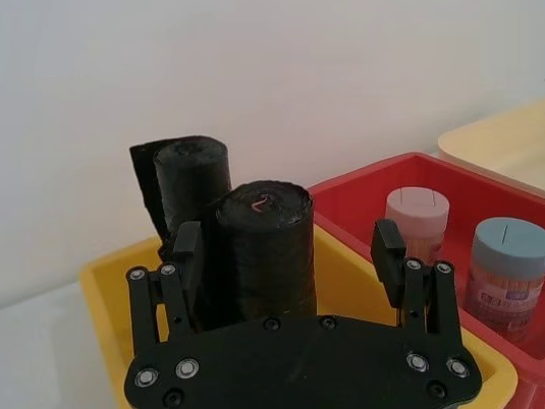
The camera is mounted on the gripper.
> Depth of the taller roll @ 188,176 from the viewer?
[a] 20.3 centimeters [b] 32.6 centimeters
[a]
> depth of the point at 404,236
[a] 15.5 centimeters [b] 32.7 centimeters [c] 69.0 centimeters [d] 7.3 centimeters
[b]
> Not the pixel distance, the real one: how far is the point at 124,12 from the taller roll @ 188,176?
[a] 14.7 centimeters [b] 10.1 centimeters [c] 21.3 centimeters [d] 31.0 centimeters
[c]
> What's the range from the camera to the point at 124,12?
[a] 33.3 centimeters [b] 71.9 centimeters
[a]
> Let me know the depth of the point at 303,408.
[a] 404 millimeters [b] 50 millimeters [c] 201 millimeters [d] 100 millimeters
[d]
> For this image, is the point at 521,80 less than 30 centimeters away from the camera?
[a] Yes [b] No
[b]
